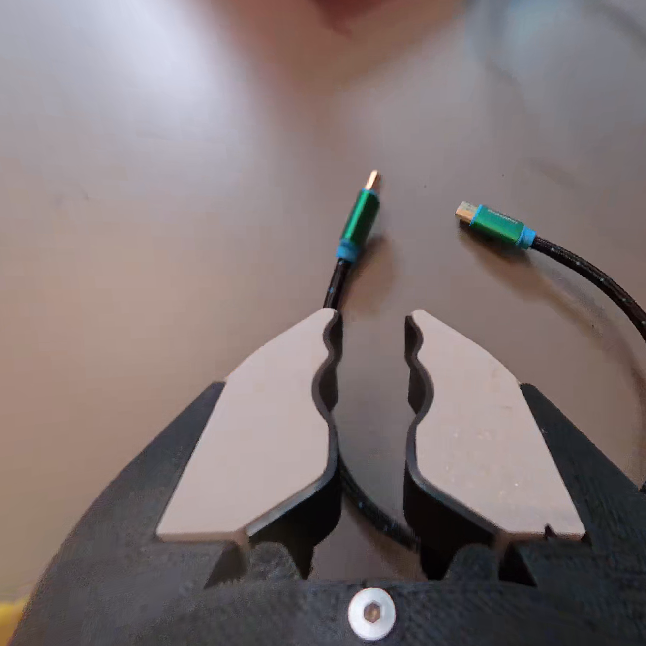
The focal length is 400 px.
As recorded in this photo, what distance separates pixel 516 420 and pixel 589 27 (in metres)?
0.313

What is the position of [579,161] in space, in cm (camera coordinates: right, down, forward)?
(15.7, -9.8, 22.7)

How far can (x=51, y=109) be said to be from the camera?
0.693ft

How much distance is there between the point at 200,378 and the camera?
183mm

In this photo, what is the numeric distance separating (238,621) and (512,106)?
28.0 cm

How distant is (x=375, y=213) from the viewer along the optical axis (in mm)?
197

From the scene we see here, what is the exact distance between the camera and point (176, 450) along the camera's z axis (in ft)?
0.262

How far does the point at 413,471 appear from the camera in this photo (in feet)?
0.230

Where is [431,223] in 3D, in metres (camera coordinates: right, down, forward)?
(0.060, -0.053, 0.210)

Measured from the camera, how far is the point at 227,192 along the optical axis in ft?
0.679

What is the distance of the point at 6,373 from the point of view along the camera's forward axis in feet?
0.589

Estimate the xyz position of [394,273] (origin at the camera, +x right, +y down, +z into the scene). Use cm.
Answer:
(3.8, -2.5, 20.1)

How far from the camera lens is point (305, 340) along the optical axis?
110mm

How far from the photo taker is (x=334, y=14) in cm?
23.9
